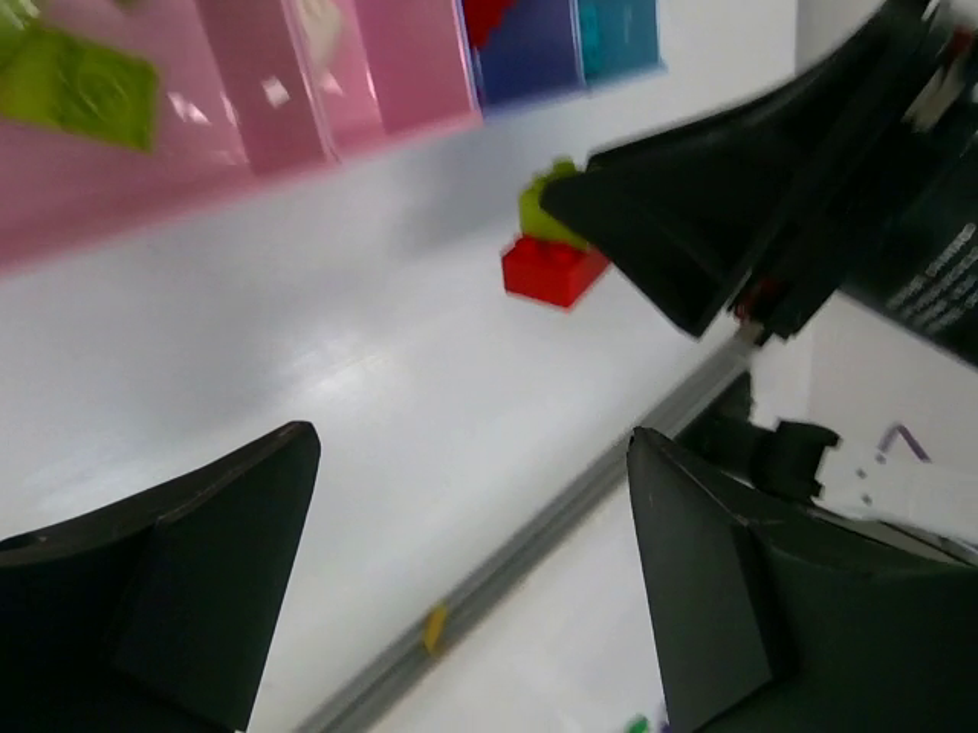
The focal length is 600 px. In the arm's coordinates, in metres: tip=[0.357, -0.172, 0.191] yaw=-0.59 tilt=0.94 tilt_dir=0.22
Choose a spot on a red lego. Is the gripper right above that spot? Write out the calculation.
Red lego: at (555, 274)
Spot straight below the gripper: (211, 336)
Offset right in the image ≈ 0.086 m
Offset up in the image ≈ 0.032 m
Image right, in the arm's axes = (cos(yaw), sin(yaw)) = (cos(-0.59), sin(-0.59)) = (0.831, -0.556)
Image up, in the arm's axes = (-sin(yaw), cos(yaw)) = (0.556, 0.831)
Move = offset right · image right + offset up · image up = 0.086 · (0.831, -0.556) + 0.032 · (0.556, 0.831) = (0.089, -0.021) m
Goal = tip + move = (0.357, -0.172) + (0.089, -0.021) = (0.446, -0.193) m
Distance to move = √(0.089² + (-0.021)²) = 0.091 m
Lined up (within 0.02 m)? 0.091 ≥ 0.02, so no
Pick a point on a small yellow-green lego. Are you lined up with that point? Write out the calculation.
Small yellow-green lego: at (538, 225)
Spot straight below the gripper: (211, 336)
Offset right in the image ≈ 0.091 m
Offset up in the image ≈ 0.050 m
Image right, in the arm's axes = (cos(yaw), sin(yaw)) = (cos(-0.59), sin(-0.59)) = (0.831, -0.556)
Image up, in the arm's axes = (-sin(yaw), cos(yaw)) = (0.556, 0.831)
Move = offset right · image right + offset up · image up = 0.091 · (0.831, -0.556) + 0.050 · (0.556, 0.831) = (0.103, -0.009) m
Goal = tip + move = (0.357, -0.172) + (0.103, -0.009) = (0.460, -0.181) m
Distance to move = √(0.103² + (-0.009)²) = 0.103 m
Lined up (within 0.02 m)? 0.103 ≥ 0.02, so no
